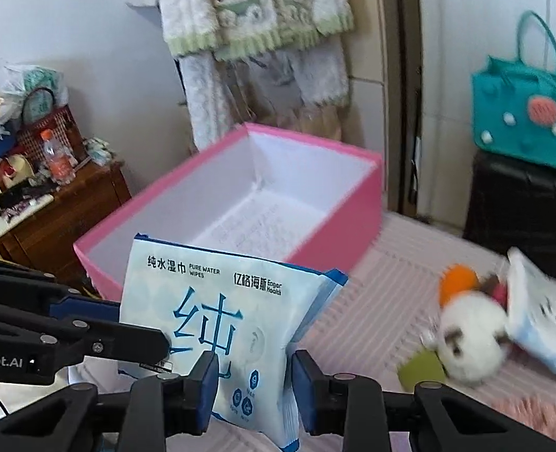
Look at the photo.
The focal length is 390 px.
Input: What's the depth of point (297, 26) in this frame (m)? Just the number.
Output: 1.026
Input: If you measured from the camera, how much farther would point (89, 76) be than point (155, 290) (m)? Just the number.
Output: 1.120
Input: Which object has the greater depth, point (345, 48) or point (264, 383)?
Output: point (345, 48)
